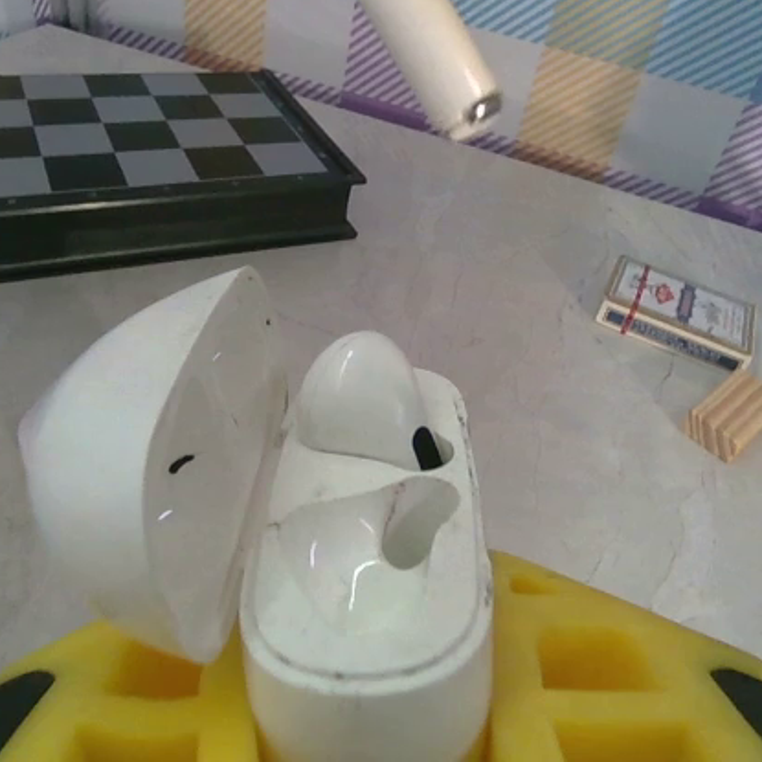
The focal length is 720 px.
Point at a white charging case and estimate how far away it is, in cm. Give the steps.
Location: (368, 606)
Opposite edges: (93, 346), (489, 677)
Size in the image = √((489 - 93)² + (677 - 346)²) = 516 px
True size ≈ 4.1 cm
Depth = focal length × true size / size in the image = 720 × 4.1 / 516 = 5.7 cm
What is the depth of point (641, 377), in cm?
40.3
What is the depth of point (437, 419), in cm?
7.7
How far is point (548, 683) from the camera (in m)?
0.07
